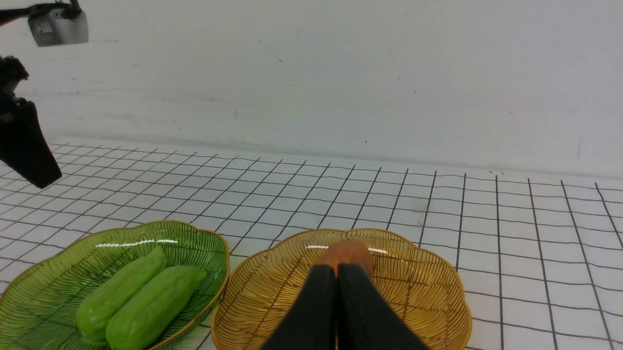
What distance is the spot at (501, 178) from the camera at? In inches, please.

28.4 inches from the camera.

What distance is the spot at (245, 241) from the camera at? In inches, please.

24.0 inches from the camera.

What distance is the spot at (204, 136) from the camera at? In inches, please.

36.4 inches from the camera.

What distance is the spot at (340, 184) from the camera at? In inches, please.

29.2 inches from the camera.

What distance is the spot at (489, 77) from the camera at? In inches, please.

27.0 inches from the camera.

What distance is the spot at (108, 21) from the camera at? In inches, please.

33.8 inches from the camera.

